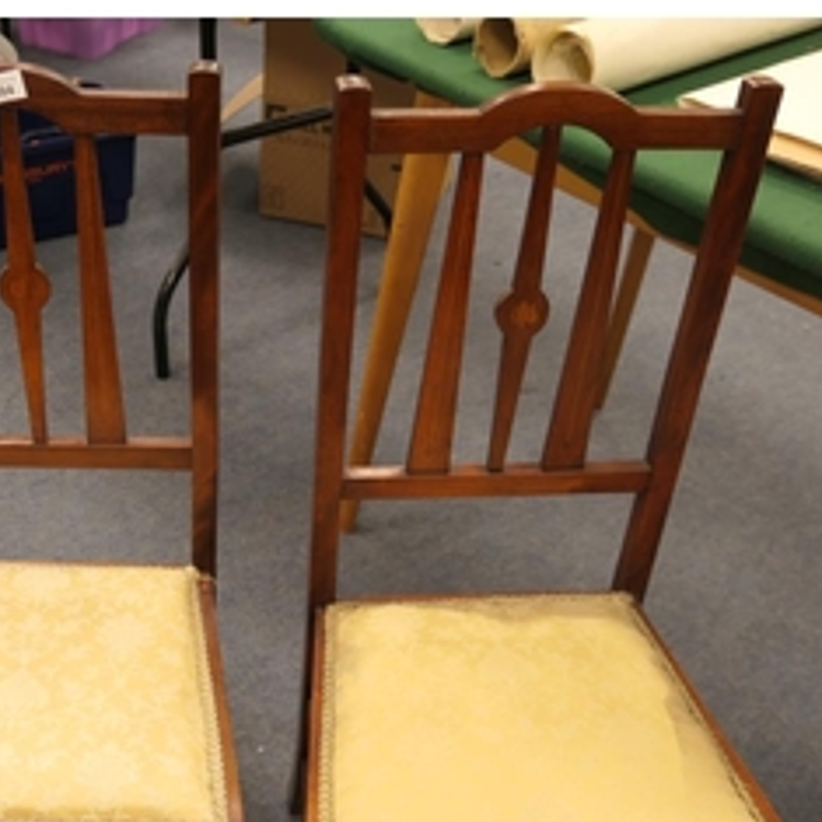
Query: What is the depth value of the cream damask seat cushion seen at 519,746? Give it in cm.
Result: 132.2 centimetres.
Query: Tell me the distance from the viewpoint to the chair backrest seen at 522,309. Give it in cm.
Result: 133.0 centimetres.
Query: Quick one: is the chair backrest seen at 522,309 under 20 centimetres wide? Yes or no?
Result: No.
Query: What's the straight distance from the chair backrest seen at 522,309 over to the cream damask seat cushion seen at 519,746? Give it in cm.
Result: 36.7 centimetres.
